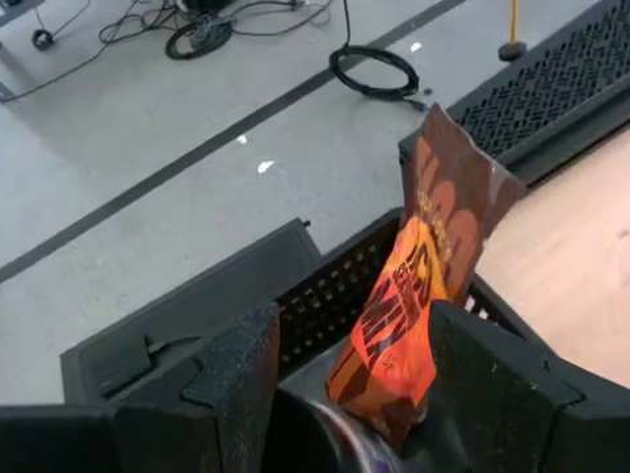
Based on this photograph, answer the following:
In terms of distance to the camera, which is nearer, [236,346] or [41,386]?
[236,346]

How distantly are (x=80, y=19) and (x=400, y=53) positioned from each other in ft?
5.91

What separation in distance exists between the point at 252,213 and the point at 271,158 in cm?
22.1

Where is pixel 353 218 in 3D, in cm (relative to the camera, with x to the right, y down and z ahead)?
(11.2, -5.1, 123.6)

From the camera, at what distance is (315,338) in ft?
0.67

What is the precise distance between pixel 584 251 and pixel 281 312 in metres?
0.15

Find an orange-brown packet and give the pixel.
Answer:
(421,283)

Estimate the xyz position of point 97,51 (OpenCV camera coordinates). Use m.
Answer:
(-1.060, -0.900, 2.056)

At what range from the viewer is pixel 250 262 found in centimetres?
65.5

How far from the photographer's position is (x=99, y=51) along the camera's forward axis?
6.735 feet

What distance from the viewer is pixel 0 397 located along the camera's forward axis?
1.22 metres

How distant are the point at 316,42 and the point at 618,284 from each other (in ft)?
5.54

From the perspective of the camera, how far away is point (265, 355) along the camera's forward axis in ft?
0.28

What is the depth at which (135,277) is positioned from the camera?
1.32 m

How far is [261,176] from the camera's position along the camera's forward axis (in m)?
1.40

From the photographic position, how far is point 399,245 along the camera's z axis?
17.5 centimetres

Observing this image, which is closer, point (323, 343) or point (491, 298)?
point (491, 298)

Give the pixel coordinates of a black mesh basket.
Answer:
(335, 296)
